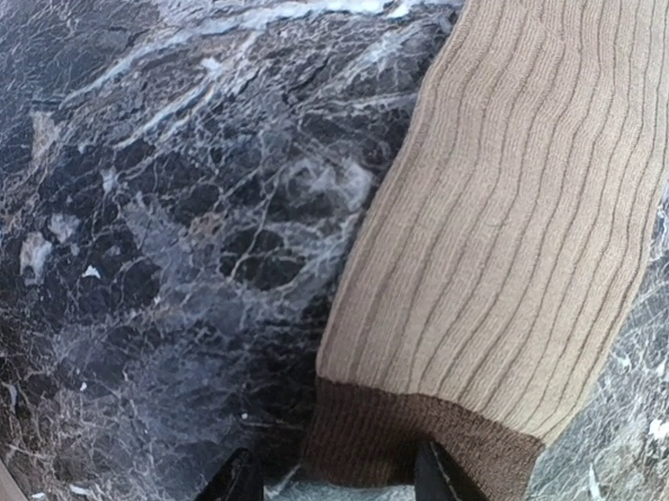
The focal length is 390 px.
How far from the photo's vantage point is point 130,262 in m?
0.090

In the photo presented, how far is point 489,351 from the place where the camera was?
0.292 feet

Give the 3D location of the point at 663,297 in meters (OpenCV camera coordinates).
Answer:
(0.108, 0.015, 0.094)

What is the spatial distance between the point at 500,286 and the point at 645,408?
0.277ft

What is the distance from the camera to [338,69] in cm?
8.7

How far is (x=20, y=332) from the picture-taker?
3.58 inches

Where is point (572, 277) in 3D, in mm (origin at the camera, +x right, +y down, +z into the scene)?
(63, 7, 88)

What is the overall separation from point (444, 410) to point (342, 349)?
0.102ft

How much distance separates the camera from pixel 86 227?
0.089 meters

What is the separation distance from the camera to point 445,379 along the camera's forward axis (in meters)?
0.090

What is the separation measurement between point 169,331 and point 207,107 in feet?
0.188

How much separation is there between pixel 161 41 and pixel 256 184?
0.048m

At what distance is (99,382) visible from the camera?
9.3 centimetres

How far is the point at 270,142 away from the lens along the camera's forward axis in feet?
0.291

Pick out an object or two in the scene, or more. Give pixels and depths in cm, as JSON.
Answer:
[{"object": "brown cuff", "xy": [373, 439], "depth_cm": 9.0}]
